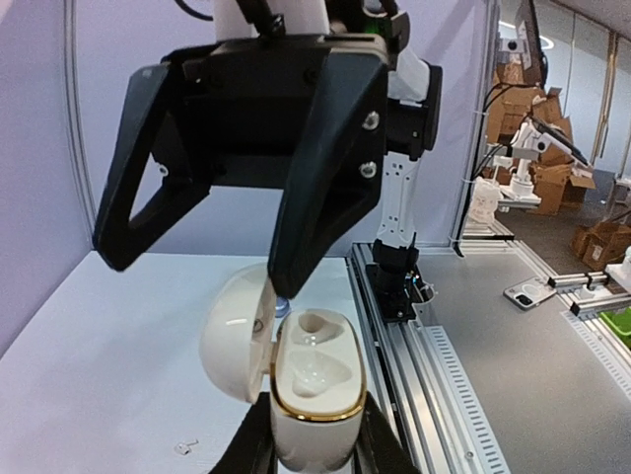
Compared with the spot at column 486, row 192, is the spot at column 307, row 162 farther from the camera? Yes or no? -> No.
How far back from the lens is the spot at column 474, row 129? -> 76.0 centimetres.
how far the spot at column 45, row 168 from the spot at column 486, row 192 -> 126.5 centimetres.
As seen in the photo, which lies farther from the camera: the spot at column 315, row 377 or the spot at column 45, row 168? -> The spot at column 45, row 168.
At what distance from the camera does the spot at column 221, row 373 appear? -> 7.6 centimetres.
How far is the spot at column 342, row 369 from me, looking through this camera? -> 7.1 centimetres.
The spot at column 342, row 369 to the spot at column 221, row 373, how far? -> 3.0 centimetres.
